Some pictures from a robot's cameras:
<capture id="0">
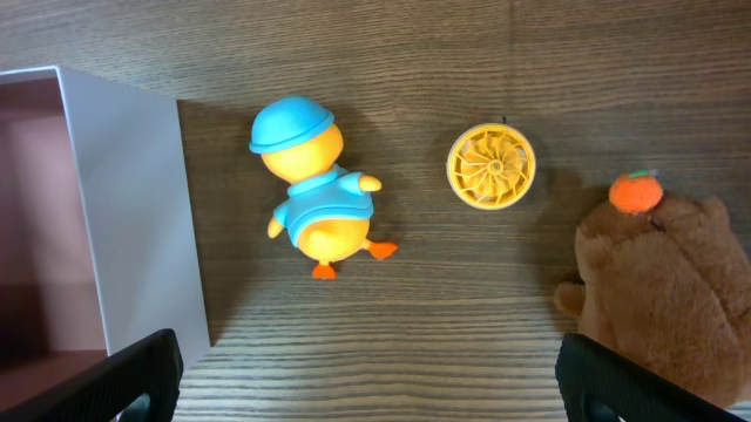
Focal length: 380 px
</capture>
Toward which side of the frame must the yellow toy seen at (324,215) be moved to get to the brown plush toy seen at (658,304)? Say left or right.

right

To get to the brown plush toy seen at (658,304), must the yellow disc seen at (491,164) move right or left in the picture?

right

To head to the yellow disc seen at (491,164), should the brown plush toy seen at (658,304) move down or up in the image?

up

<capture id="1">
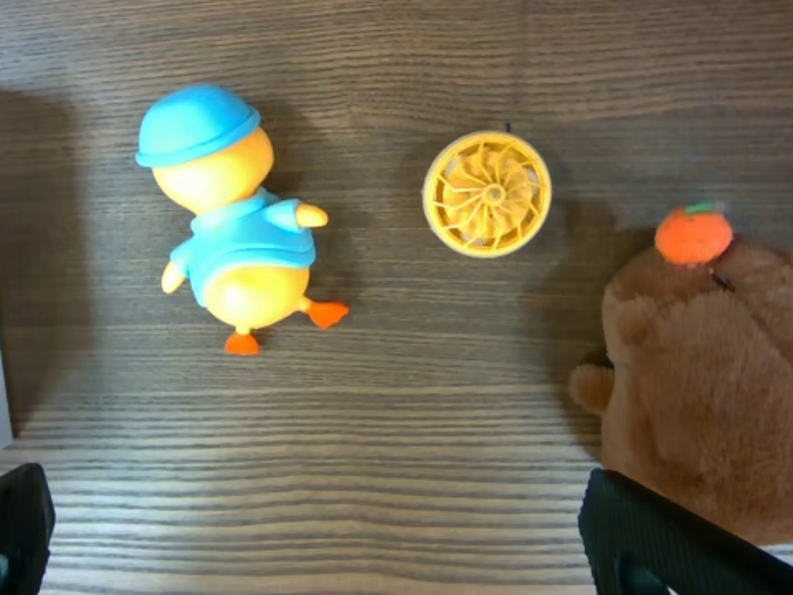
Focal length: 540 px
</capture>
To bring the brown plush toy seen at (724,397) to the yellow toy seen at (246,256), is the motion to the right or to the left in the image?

left

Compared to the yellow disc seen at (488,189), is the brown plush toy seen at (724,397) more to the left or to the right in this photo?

right

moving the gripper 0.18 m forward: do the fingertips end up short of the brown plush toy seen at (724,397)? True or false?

false

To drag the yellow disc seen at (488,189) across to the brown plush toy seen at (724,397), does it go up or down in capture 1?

down

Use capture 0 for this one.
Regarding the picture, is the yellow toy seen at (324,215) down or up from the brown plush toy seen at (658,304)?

up

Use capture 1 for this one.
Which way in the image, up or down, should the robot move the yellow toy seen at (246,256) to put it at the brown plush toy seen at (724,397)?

down

